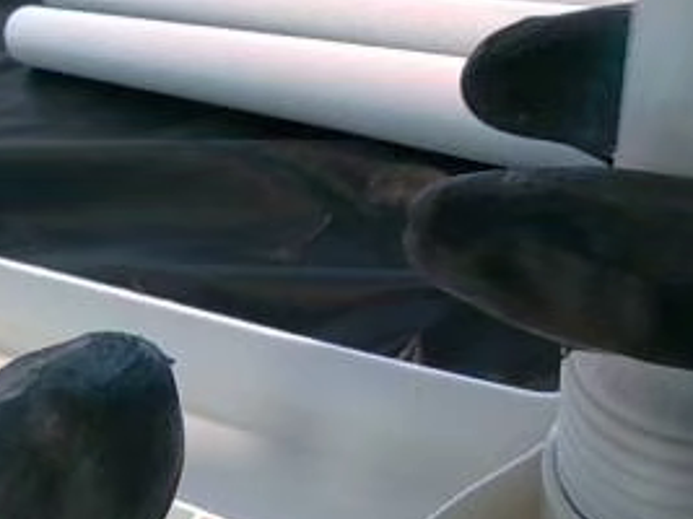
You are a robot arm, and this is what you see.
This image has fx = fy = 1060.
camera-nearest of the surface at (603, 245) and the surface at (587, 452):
The surface at (603, 245)
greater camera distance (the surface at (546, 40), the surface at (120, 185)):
The surface at (120, 185)
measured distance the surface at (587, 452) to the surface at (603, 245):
58 mm
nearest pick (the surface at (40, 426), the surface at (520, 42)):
The surface at (40, 426)
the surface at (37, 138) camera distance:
422 mm
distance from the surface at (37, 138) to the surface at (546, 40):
281 mm
